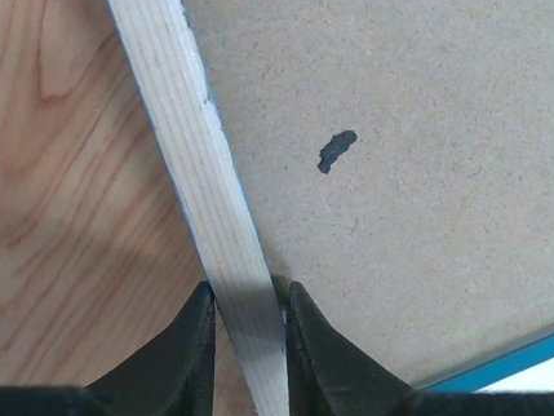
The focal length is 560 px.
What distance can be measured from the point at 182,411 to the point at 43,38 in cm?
9.6

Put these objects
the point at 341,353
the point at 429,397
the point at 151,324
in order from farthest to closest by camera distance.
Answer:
the point at 151,324
the point at 341,353
the point at 429,397

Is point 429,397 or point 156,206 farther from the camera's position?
point 156,206

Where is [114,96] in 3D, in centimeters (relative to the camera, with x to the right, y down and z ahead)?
(-3.9, -2.7, 13.3)

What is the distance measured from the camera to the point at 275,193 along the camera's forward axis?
0.143m

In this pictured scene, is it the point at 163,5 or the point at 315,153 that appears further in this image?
the point at 315,153

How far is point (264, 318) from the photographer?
5.68 inches

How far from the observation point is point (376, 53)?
5.43 inches

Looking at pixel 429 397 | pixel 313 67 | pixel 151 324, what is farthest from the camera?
pixel 151 324

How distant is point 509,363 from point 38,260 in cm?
14.5

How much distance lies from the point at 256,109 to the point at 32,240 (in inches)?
2.57

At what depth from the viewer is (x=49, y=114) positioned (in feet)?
0.427

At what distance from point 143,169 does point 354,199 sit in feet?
0.182

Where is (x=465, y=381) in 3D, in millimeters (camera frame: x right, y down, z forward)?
(59, 55, 177)

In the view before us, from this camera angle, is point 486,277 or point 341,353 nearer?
point 341,353

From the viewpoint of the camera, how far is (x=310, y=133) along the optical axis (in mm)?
140

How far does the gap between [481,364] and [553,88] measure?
8.8 cm

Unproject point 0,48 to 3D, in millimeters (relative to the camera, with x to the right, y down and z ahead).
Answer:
(-62, -36, 123)

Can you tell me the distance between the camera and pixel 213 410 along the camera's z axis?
0.091 m

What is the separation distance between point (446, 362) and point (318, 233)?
0.065 meters

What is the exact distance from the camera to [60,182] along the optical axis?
5.35 inches

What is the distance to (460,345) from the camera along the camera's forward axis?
17.6 centimetres

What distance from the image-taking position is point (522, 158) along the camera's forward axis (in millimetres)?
158
